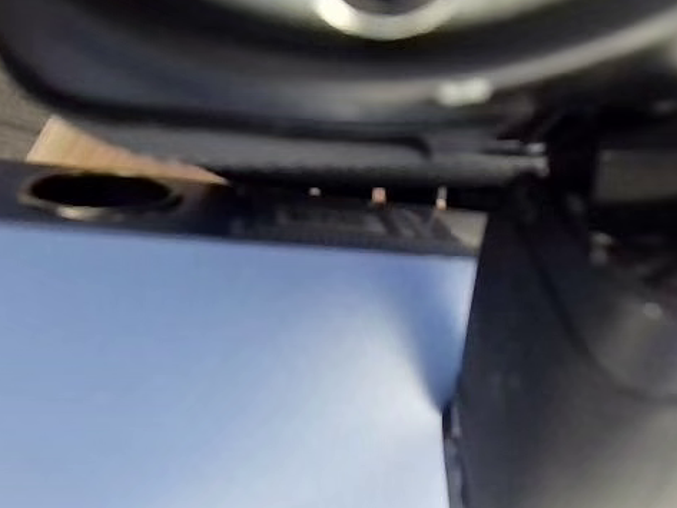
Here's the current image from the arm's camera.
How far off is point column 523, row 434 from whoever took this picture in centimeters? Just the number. 6.7
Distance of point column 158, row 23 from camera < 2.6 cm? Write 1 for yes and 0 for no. 0
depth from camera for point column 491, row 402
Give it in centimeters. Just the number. 7.1
